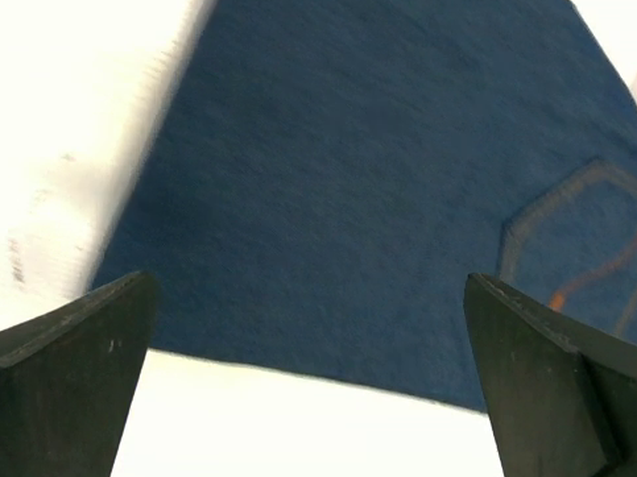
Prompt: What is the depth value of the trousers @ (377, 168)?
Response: Around 10.7 inches

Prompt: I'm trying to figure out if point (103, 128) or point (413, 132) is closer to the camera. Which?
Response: Point (103, 128)

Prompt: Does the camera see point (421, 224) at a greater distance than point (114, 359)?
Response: Yes

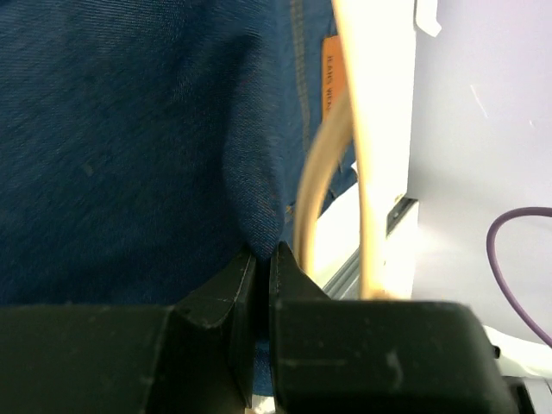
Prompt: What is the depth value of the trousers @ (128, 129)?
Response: Around 5.5 inches

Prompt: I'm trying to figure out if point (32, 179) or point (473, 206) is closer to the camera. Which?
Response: Point (32, 179)

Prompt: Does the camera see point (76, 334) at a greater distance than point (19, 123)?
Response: No

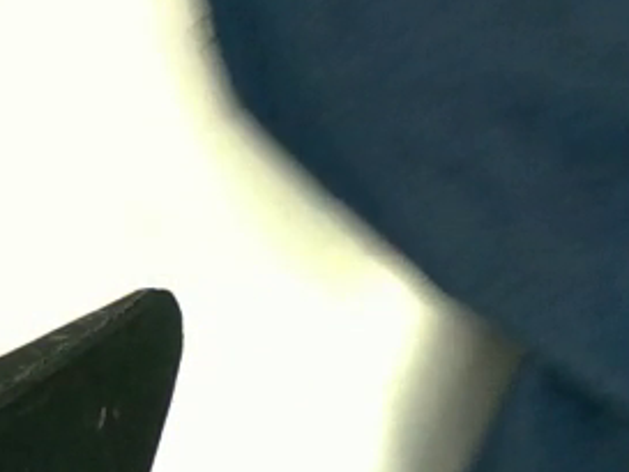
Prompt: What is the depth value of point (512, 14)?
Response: Around 11.3 inches

